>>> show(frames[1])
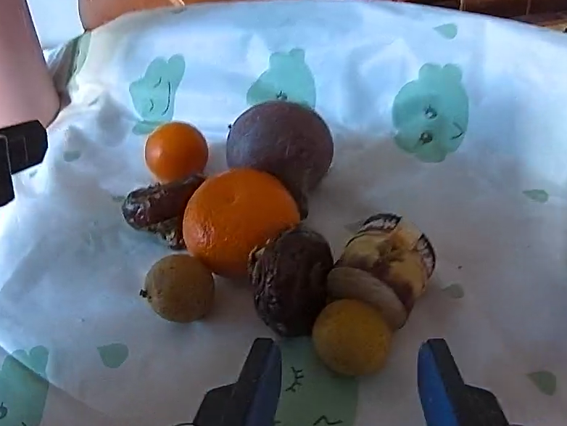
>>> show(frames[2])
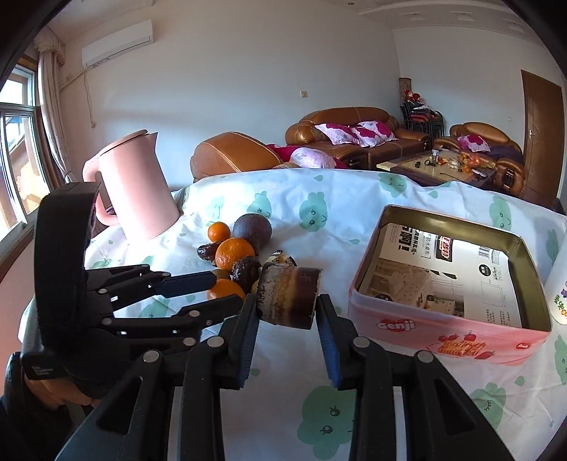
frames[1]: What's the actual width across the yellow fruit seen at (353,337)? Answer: Just about 2.7 cm.
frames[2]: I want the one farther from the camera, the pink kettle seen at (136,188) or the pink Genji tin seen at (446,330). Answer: The pink kettle is farther.
